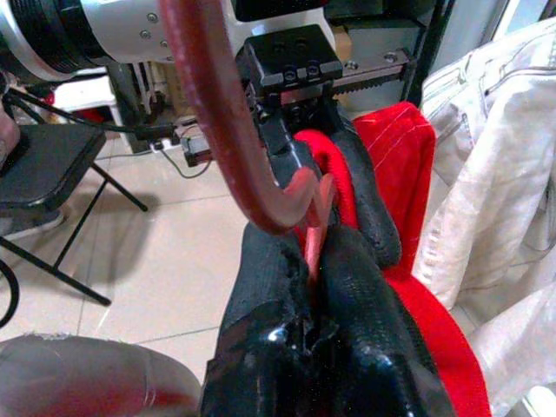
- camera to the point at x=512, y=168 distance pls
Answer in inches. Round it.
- 19 inches.
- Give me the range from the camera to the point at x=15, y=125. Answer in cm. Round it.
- 95 centimetres.
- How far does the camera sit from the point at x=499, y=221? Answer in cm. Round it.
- 53 centimetres.
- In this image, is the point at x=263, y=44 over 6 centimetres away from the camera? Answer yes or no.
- Yes.
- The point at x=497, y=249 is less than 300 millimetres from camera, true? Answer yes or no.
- No.
